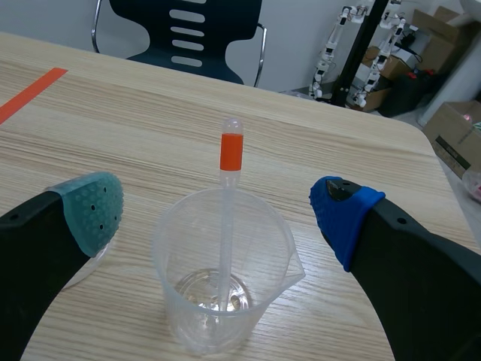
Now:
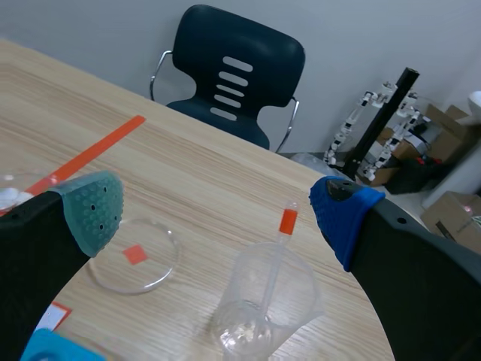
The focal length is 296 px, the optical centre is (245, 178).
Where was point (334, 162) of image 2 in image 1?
[320, 94]
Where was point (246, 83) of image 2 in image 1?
[202, 19]
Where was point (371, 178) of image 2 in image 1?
[362, 104]
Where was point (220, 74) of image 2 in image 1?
[171, 13]
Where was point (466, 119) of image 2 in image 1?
[457, 19]
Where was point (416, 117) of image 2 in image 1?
[402, 26]
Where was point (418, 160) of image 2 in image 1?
[410, 75]
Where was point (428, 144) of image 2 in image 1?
[418, 56]
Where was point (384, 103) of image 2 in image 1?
[365, 16]
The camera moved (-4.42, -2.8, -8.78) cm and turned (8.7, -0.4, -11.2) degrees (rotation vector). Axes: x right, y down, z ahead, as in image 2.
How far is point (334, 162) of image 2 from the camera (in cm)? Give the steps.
Same point in image 1: (320, 94)
Lens distortion: small
Without the rotation = (320, 94) rotated by (-8.7, 0.4, 11.2) degrees = (330, 156)
Disparity in y = 156 - 162 = -6 px, too small to triangulate
Depth by eye: about 177.5 cm
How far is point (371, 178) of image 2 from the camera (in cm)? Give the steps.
Same point in image 1: (362, 104)
Lens distortion: small
Without the rotation = (362, 104) rotated by (-8.7, 0.4, 11.2) degrees = (370, 174)
Disparity in y = 174 - 178 = -4 px, too small to triangulate
Depth by eye: about 183.2 cm
